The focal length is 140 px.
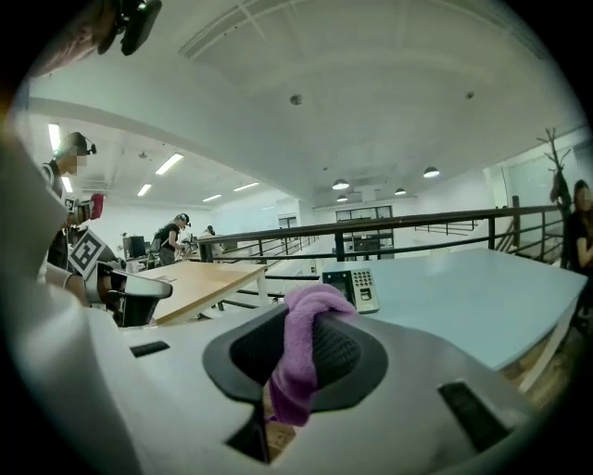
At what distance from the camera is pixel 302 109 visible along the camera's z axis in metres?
2.326

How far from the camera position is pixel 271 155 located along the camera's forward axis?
2.873m

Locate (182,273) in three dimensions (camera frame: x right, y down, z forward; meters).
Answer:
(-0.916, 0.303, 0.917)

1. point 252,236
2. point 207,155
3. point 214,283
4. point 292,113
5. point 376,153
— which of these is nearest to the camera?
point 214,283

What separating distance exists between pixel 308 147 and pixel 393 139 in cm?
240.1

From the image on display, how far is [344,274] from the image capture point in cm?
41.2

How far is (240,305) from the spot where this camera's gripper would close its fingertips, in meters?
1.557

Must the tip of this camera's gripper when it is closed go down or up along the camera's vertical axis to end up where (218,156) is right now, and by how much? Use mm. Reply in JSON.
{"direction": "up", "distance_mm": 1225}

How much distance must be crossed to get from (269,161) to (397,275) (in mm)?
3134

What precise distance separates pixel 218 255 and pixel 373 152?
15.693ft

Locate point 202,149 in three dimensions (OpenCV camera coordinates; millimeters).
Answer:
(-1290, -1158, 1511)

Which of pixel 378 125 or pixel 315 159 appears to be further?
pixel 315 159

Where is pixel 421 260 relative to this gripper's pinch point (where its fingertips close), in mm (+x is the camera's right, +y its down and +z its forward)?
(744, 96, 565)

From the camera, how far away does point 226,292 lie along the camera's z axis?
675 mm

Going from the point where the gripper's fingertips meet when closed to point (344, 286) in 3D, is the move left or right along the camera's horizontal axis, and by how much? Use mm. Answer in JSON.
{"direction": "right", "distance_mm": 144}

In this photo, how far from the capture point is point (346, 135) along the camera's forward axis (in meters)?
3.098

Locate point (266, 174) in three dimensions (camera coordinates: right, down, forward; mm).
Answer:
(-686, -1325, 2897)

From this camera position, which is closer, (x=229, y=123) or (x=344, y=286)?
(x=344, y=286)

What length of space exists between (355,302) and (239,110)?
9.734ft

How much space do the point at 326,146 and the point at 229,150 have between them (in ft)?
9.003

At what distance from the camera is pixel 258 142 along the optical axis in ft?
7.930

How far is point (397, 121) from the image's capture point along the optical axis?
235.7 centimetres

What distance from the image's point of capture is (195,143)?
135.1cm

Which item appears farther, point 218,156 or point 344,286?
point 218,156

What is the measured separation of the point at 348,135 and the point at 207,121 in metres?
3.260

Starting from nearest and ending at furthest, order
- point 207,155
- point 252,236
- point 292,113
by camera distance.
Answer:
point 252,236
point 207,155
point 292,113

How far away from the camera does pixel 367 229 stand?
36.39 inches
